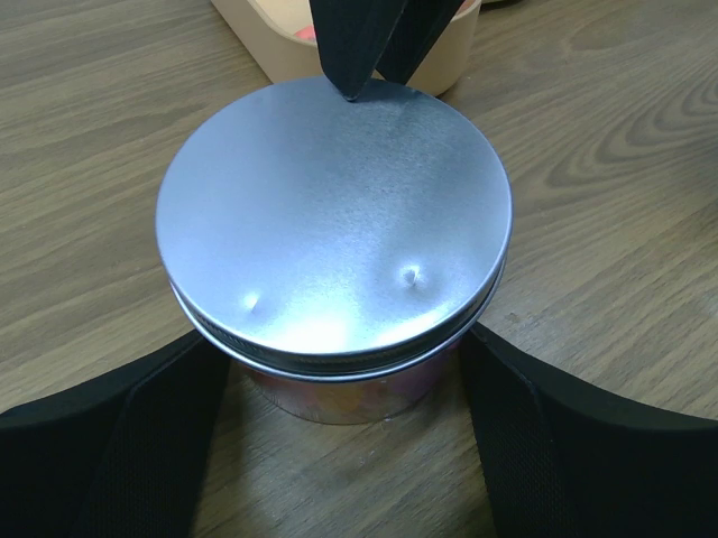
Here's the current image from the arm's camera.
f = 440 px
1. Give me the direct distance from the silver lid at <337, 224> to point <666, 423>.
~2.6in
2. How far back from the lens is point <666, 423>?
~2.5in
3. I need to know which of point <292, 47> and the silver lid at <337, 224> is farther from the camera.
Point <292, 47>
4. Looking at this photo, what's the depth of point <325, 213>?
~3.8in
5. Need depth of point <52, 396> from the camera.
~3.4in
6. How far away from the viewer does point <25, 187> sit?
~7.5in
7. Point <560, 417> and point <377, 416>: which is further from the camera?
Point <377, 416>
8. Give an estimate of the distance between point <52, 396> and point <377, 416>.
~3.3in
